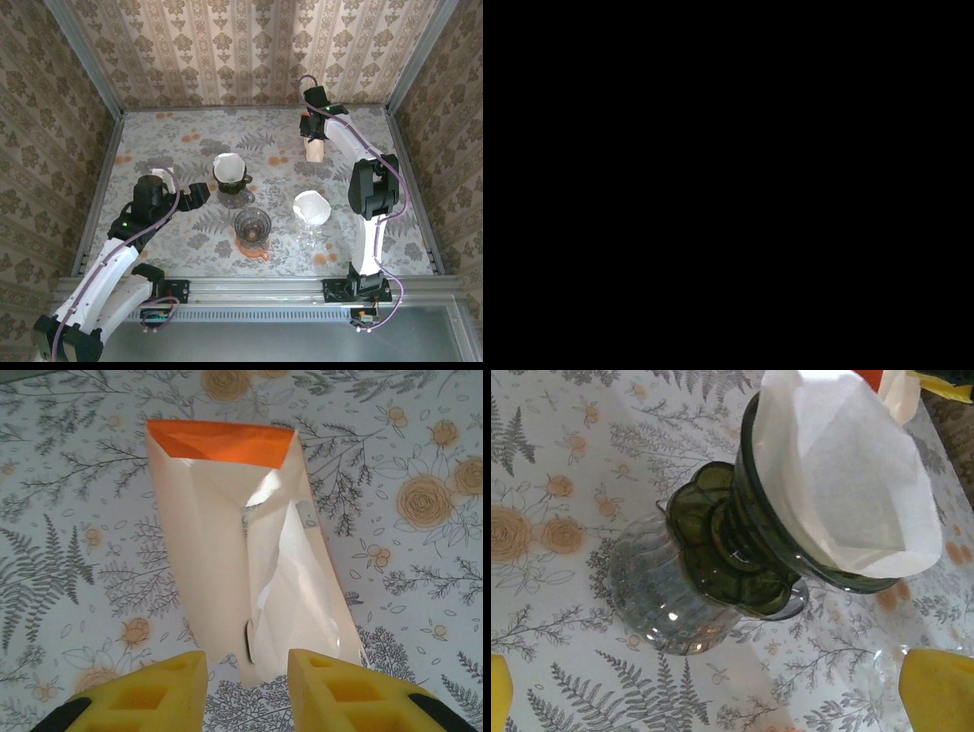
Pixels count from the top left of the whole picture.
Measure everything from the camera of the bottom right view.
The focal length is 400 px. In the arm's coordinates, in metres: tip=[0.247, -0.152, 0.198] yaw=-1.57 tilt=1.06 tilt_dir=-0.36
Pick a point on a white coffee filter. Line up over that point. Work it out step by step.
White coffee filter: pixel (840, 475)
Where the gripper would land: (539, 713)
Gap right in the image ≈ 0.102 m
Gap up in the image ≈ 0.109 m
Image right, in the arm's axes = (cos(yaw), sin(yaw)) = (cos(-1.57), sin(-1.57)) = (0.001, -1.000)
Image up, in the arm's axes = (-sin(yaw), cos(yaw)) = (1.000, 0.001)
Move = gap right · image right + gap up · image up = 0.102 · (0.001, -1.000) + 0.109 · (1.000, 0.001) = (0.109, -0.102) m
Target = tip + move = (0.247, -0.152) + (0.109, -0.102) = (0.356, -0.254) m
Length of the move = √(0.109² + (-0.102)²) = 0.149 m
Lined up already (within 0.02 m)? 0.149 ≥ 0.02, so no
